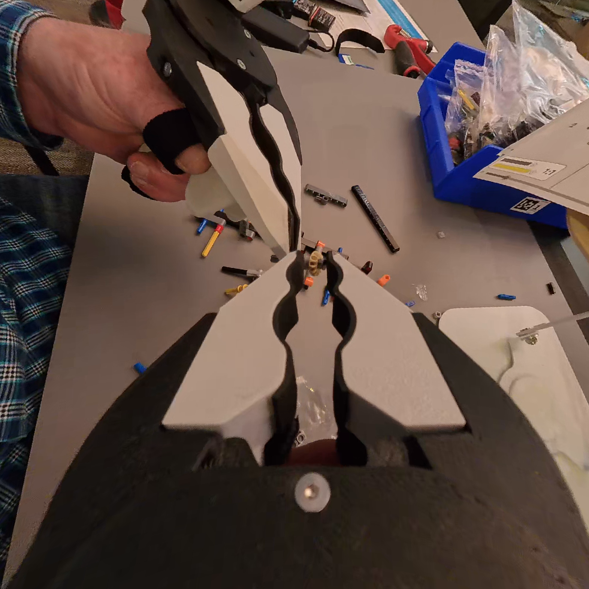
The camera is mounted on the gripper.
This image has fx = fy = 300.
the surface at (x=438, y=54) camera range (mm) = 619
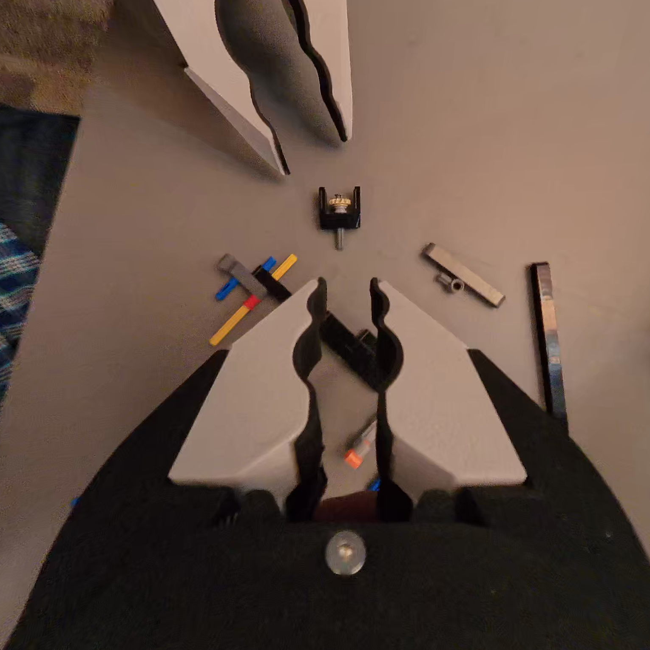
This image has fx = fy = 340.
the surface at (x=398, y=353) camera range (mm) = 94
